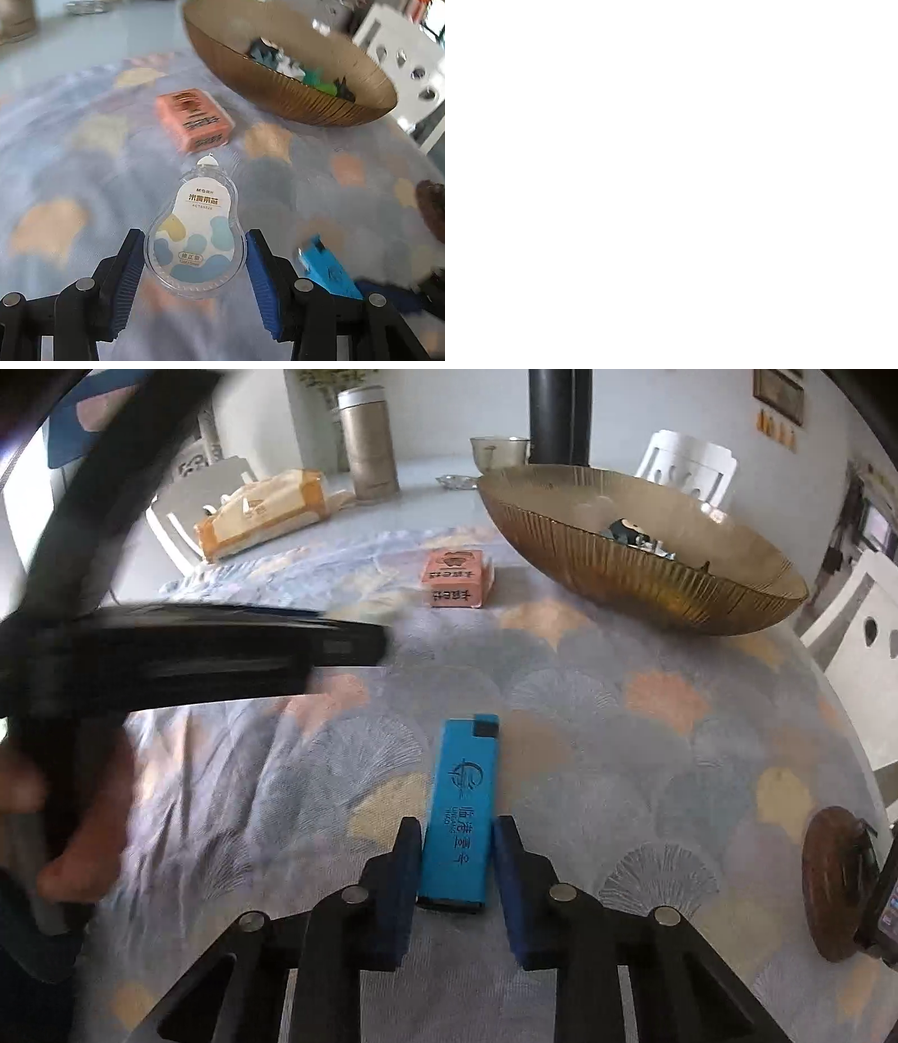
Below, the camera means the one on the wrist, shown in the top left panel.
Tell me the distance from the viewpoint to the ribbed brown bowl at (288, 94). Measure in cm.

around 18.7 centimetres

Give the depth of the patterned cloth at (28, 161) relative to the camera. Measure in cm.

around 15.5 centimetres

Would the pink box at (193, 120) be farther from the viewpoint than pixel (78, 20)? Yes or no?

no

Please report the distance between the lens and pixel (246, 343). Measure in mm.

around 128 millimetres

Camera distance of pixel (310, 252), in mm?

around 165 millimetres

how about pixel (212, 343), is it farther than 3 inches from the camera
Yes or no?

yes

